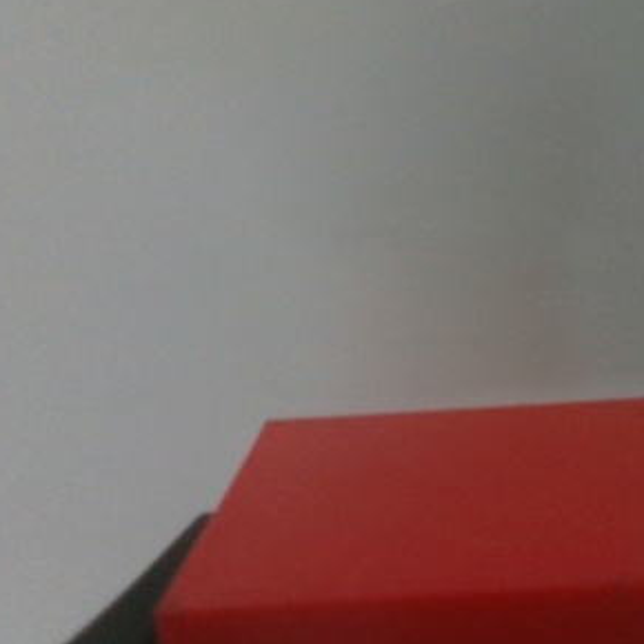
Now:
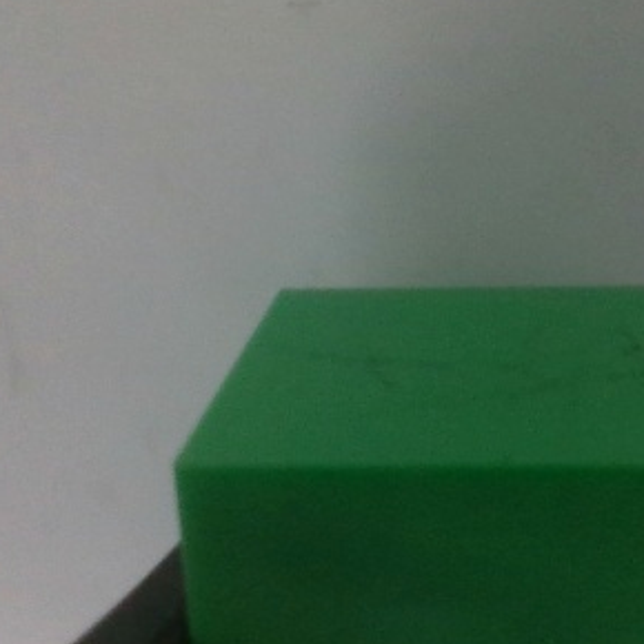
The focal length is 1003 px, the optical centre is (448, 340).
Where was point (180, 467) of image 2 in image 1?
moved
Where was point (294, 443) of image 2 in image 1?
moved
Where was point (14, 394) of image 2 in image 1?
[569, 87]
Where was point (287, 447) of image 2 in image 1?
moved
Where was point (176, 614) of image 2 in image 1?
on the gripper
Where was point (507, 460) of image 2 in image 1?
moved
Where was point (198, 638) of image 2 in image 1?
on the gripper
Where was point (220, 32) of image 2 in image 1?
out of view
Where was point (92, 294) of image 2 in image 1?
out of view
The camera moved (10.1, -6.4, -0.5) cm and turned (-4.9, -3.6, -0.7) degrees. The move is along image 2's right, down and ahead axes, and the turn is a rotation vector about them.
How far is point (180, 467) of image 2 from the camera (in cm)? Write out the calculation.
Match in image 1: it moved, so can't triangulate
Depth ≈ 8.9 cm
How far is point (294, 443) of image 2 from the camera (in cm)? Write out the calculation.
Match in image 1: it moved, so can't triangulate
Depth ≈ 9.3 cm
